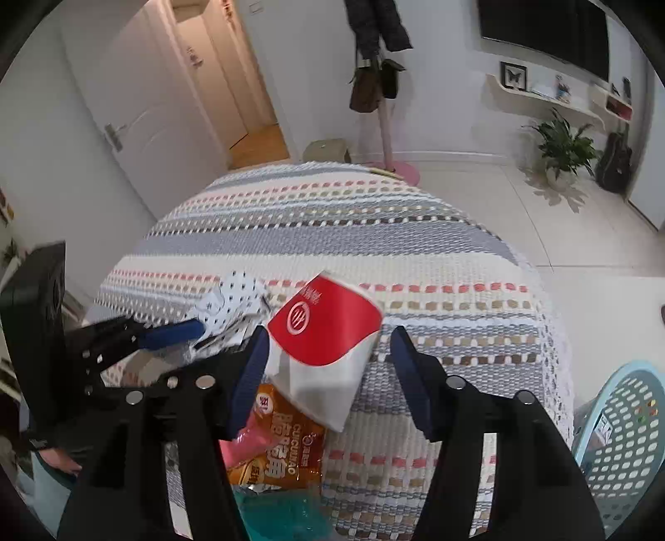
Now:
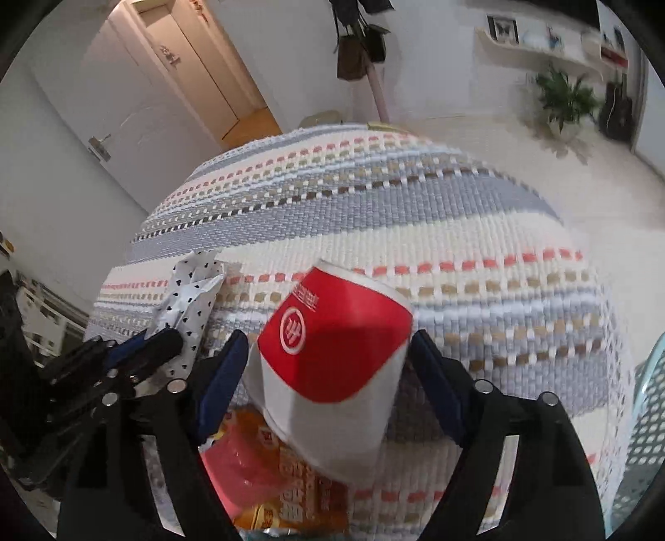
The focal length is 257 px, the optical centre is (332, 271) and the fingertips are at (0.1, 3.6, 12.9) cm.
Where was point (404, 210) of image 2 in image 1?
[387, 243]
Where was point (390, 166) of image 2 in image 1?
[382, 207]
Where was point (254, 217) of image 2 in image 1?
[268, 233]
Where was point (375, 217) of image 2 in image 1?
[365, 246]
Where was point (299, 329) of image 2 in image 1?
[304, 317]
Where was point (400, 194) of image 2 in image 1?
[387, 231]
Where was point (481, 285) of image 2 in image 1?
[438, 304]
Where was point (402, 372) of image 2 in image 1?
[370, 358]
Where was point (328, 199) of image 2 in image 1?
[330, 228]
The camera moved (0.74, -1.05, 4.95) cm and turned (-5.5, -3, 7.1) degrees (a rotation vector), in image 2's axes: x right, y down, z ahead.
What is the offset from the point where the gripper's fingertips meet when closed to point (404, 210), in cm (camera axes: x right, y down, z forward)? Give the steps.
Match in image 1: (387, 243)
Lens distortion: small
Corrected for the turn = (387, 243) rotated by (5.5, 3, -7.1) degrees = (397, 210)
Parallax in x = 397 - 404 = -7 px, too small to triangulate
Depth ~ 15.8 cm
Right of the camera ~ 4.6 cm
Down from the camera ~ -3.9 cm
From the fingertips = (right, down, depth) - fingertips = (4.6, -3.9, 15.8) - (0.1, 3.6, 12.9) = (4.5, -7.5, 2.9) cm
Between the fingers? no
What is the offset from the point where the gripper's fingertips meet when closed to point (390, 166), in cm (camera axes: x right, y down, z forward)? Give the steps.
Match in image 1: (382, 207)
Lens distortion: small
Corrected for the turn = (382, 207) rotated by (5.5, 3, -7.1) degrees = (388, 172)
Parallax in y = 172 - 166 = 6 px, too small to triangulate
Depth ~ 18.0 cm
Right of the camera ~ 4.4 cm
Down from the camera ~ -8.0 cm
From the fingertips = (right, down, depth) - fingertips = (4.4, -8.0, 18.0) - (0.1, 3.6, 12.9) = (4.3, -11.6, 5.1) cm
Between the fingers? no
